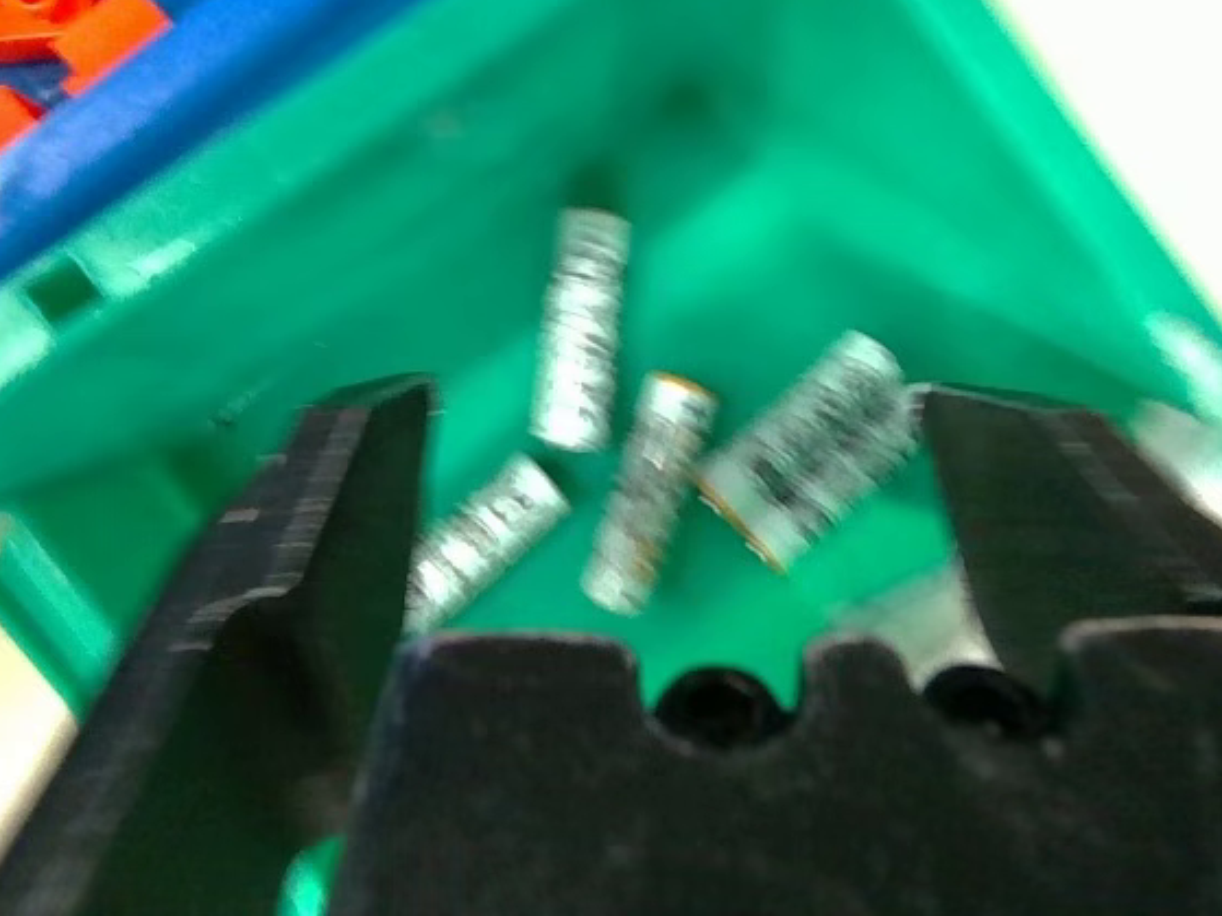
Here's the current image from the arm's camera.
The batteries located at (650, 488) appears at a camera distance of 16.9 cm.
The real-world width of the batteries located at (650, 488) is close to 1.4 cm.
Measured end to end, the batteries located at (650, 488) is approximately 4.8 cm.
